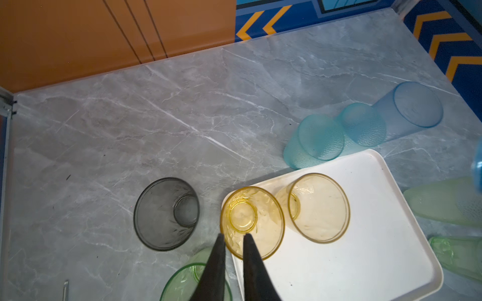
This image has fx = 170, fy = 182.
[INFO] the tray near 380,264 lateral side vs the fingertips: right
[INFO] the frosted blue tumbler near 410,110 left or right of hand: right
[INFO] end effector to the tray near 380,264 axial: 13.6 cm
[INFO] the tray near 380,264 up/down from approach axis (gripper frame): down: 25.3 cm
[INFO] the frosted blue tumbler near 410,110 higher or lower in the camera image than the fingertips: higher
